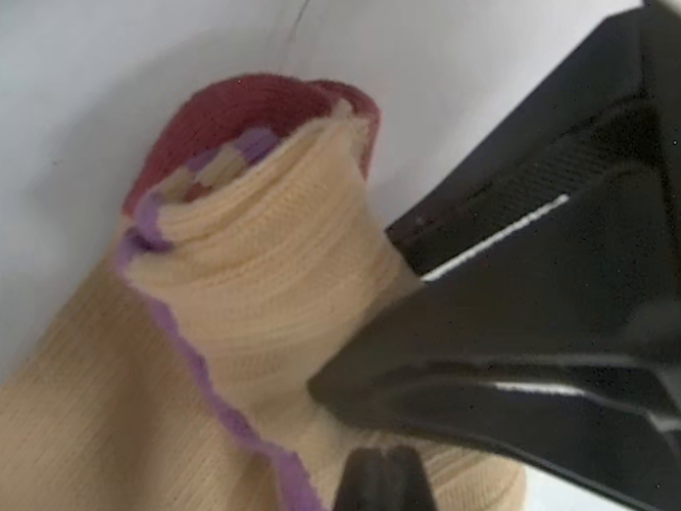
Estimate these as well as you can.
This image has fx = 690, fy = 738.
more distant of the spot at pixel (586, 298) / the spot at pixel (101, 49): spot at pixel (101, 49)
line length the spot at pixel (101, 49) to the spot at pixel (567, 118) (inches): 3.8
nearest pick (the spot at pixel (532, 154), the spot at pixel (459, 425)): spot at pixel (532, 154)
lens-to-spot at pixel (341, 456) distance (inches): 5.1
